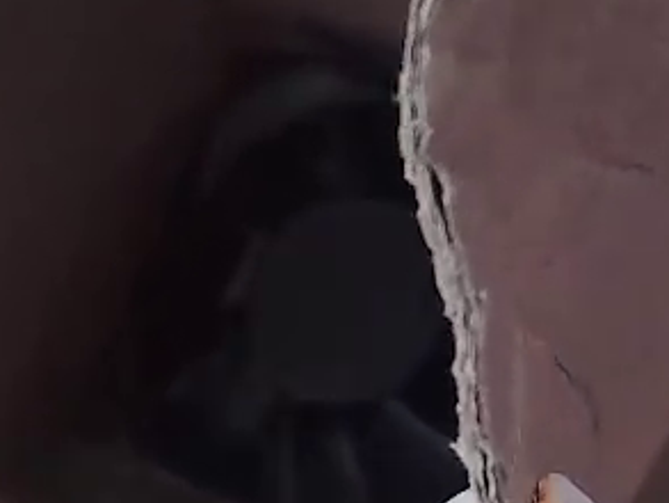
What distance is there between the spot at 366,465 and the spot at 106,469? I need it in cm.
6.7 centimetres.
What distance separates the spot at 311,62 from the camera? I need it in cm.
28.2 centimetres.
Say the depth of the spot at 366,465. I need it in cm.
25.3 centimetres.
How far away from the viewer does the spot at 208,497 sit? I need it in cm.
26.8 centimetres.
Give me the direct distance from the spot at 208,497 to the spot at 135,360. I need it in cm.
3.7 centimetres.
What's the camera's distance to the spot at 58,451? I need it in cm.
28.3 centimetres.
